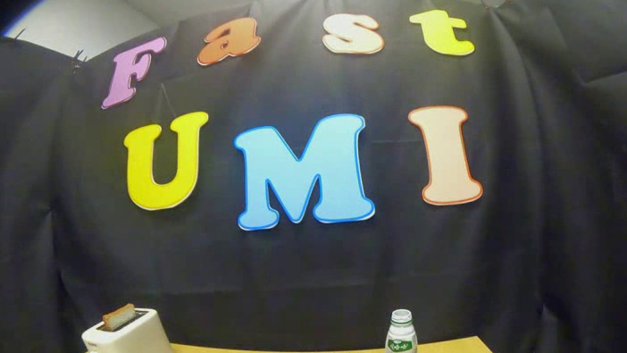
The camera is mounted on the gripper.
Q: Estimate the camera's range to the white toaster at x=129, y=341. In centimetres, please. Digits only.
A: 43.7
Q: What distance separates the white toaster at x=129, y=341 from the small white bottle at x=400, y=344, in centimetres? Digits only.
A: 56.5
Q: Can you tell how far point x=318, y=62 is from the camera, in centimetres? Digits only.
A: 79.5
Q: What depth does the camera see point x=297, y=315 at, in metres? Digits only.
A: 0.650
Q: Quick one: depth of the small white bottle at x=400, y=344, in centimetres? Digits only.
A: 39.6
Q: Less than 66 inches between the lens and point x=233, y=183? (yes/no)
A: yes
